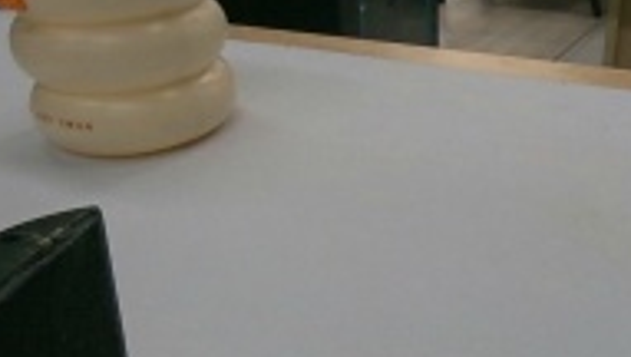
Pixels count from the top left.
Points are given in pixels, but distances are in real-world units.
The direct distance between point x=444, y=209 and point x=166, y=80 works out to 15.2 centimeters.
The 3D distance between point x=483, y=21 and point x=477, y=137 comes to 313.9 centimeters.
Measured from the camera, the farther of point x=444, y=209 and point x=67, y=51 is point x=67, y=51.
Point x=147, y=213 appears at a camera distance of 32.0 centimeters.
